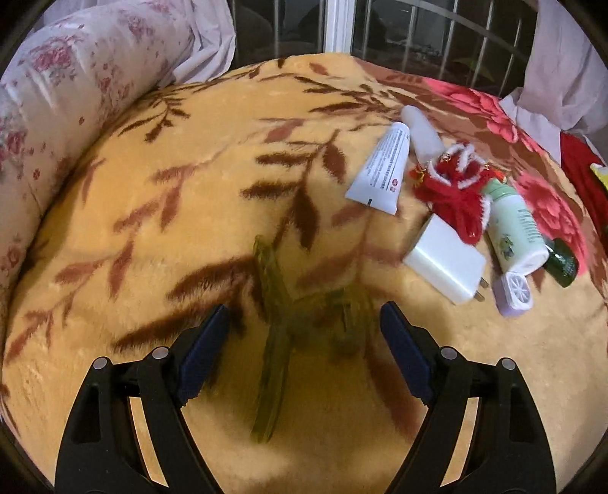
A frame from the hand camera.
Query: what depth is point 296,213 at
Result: 15.4cm
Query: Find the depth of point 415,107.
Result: 21.8cm
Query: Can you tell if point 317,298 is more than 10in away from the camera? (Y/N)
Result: N
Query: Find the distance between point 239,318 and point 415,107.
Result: 27.9cm
